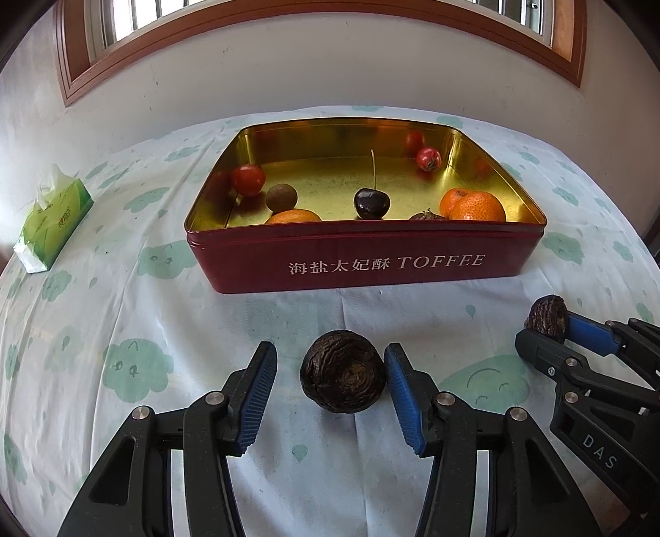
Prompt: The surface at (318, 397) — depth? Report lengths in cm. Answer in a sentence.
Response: The surface at (318, 397) lies at roughly 9.8 centimetres from the camera.

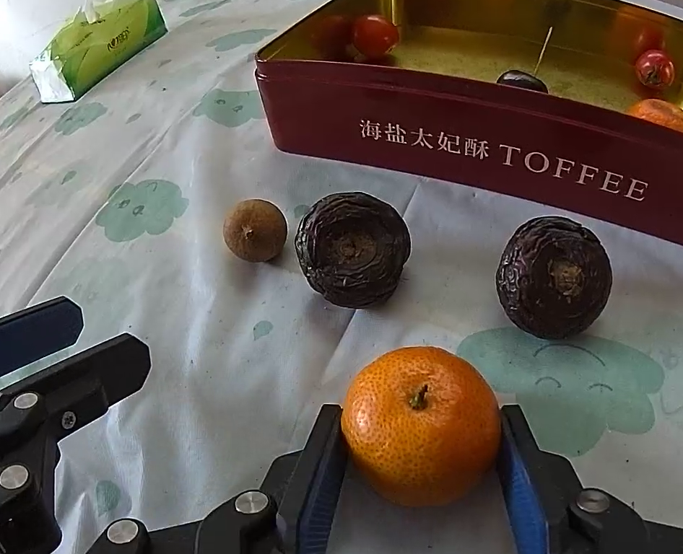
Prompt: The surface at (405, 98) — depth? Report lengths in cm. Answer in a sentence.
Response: The surface at (405, 98) lies at roughly 16.4 centimetres from the camera.

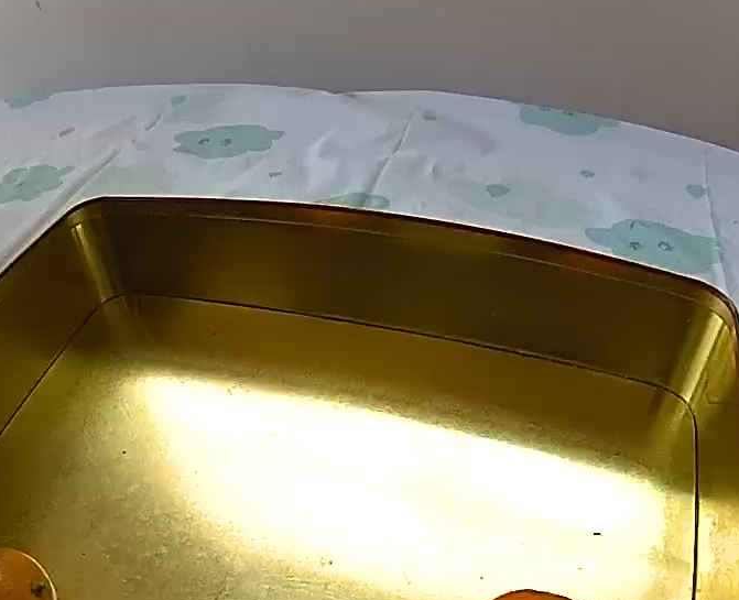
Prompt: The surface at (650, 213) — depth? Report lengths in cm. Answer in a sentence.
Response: The surface at (650, 213) lies at roughly 32.1 centimetres from the camera.

